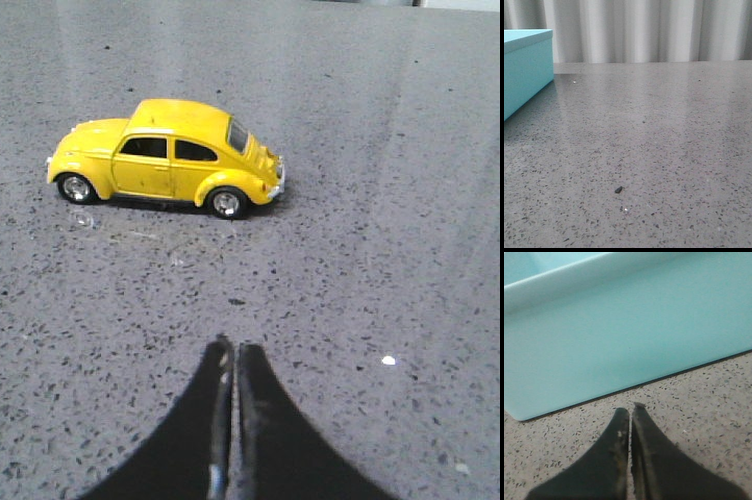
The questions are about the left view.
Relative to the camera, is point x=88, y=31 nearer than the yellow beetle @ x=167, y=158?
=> no
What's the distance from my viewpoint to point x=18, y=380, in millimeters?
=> 160 mm
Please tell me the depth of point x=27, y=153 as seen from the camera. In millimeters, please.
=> 271 mm
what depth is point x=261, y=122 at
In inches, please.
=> 12.5 in
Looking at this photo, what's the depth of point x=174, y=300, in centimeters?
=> 19.2 cm
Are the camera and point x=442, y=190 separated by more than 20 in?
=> no
